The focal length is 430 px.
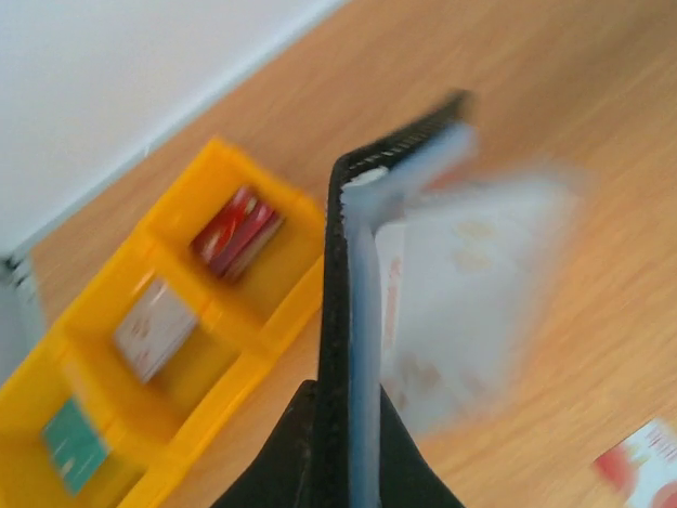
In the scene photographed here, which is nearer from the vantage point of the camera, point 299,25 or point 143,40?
point 143,40

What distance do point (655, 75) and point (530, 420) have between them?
31.2 centimetres

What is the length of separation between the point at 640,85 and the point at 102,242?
0.590 m

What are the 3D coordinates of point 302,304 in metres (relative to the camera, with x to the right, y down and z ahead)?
(-0.030, 0.043, 0.362)

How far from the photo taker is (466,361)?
13.26 inches

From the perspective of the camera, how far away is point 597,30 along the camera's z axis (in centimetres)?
39.4

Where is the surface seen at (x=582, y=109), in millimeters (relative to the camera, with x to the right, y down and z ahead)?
(217, -128, 375)

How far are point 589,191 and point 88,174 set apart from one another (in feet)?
1.908

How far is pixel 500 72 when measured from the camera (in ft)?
1.357

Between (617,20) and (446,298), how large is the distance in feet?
1.012

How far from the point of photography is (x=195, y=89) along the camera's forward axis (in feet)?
1.767

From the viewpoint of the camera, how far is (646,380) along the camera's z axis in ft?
0.971

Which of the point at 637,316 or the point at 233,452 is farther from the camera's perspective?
the point at 233,452

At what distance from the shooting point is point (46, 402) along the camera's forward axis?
1.367ft

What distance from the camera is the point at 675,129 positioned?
1.127 feet

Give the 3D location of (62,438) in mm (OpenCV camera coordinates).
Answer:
(-274, 183, 416)

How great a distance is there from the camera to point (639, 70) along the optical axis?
369mm

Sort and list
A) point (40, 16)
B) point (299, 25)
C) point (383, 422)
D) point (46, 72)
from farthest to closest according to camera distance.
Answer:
point (299, 25) > point (46, 72) > point (40, 16) > point (383, 422)

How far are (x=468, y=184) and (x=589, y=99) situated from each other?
0.131 metres

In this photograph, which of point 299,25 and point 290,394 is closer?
point 290,394

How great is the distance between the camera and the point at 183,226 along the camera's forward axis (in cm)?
42.4

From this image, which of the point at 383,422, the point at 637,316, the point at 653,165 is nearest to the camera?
the point at 383,422

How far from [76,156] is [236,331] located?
0.363 meters
